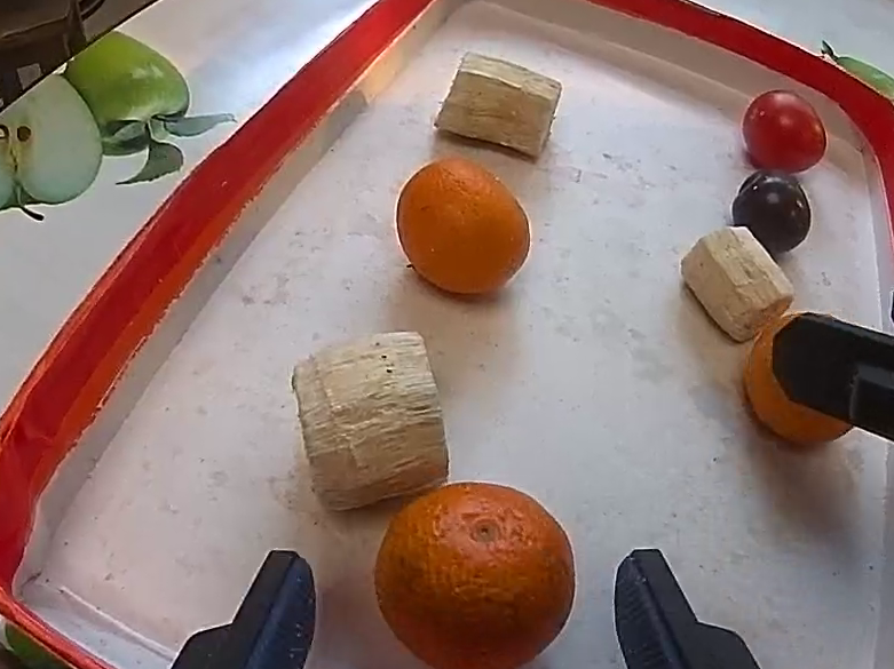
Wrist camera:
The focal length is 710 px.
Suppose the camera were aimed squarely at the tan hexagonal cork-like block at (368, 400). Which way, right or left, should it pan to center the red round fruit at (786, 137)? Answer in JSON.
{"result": "right"}

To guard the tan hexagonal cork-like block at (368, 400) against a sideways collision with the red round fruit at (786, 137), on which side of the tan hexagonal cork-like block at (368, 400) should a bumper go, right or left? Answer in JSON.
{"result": "right"}

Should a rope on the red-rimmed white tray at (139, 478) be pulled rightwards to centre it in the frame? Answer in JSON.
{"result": "yes"}

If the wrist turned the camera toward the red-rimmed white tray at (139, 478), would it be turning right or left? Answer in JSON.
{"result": "left"}

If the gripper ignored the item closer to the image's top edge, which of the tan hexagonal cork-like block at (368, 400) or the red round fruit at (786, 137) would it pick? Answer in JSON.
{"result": "the tan hexagonal cork-like block"}

